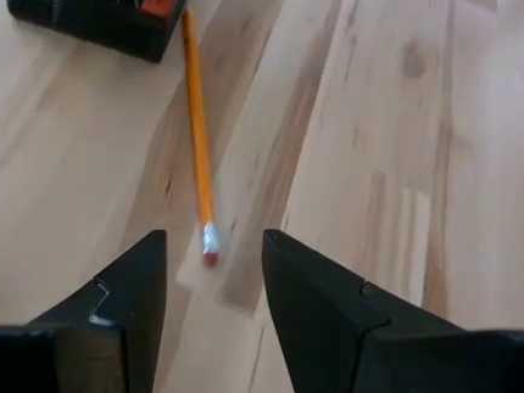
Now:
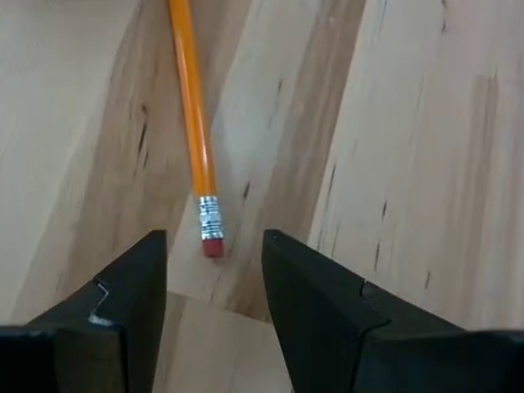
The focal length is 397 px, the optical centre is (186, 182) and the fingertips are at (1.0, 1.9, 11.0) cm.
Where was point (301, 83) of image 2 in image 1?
[269, 165]
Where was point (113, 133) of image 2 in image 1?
[149, 182]
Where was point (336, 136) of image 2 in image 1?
[290, 198]
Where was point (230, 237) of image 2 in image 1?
[221, 255]
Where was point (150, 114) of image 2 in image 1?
[173, 173]
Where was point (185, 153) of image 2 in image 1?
[195, 197]
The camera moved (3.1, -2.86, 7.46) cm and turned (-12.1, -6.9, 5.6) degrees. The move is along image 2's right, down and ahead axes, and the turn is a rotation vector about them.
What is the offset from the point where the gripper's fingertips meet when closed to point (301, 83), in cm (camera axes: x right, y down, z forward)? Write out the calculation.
In image 1: (269, 165)
Lens distortion: small
With the camera's turn undone = (269, 165) rotated by (12.1, 6.9, -5.6) degrees = (318, 66)
Shift in x = 318 - 301 = 17 px
Pixels from centre = 318 - 186 = 132 px
Depth = (focal length * move right - pixels from centre * move ahead) / shift = (397 * 3.1 - 132 * 7.46) / 17 = (1230.7 - 984.72) / 17 = 245.98 / 17 = 14.5 cm
Right of the camera = (x - centre x) * depth / focal length = (301 - 186) * 14.5 / 397 = 4.2 cm
Down from the camera = (y - centre y) * depth / focal length = (83 - 182) * 14.5 / 397 = -3.6 cm
Offset = (right, down, depth) - fingertips = (4.2, -3.6, 14.5) - (1.0, 1.9, 11.0) = (3.2, -5.5, 3.5) cm
Between the fingers? no
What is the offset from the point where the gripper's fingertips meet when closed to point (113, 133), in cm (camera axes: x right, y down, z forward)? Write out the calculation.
In image 1: (149, 182)
Lens distortion: small
With the camera's turn undone = (149, 182) rotated by (12.1, 6.9, -5.6) degrees = (193, 98)
Shift in x = 193 - 113 = 80 px
Pixels from centre = 193 - 186 = 7 px
Depth = (focal length * move right - pixels from centre * move ahead) / shift = (397 * 3.1 - 7 * 7.46) / 80 = (1230.7 - 52.22) / 80 = 1178.48 / 80 = 14.7 cm
Right of the camera = (x - centre x) * depth / focal length = (113 - 186) * 14.7 / 397 = -2.7 cm
Down from the camera = (y - centre y) * depth / focal length = (133 - 182) * 14.7 / 397 = -1.8 cm
Offset = (right, down, depth) - fingertips = (-2.7, -1.8, 14.7) - (1.0, 1.9, 11.0) = (-3.7, -3.7, 3.7) cm
Between the fingers? no
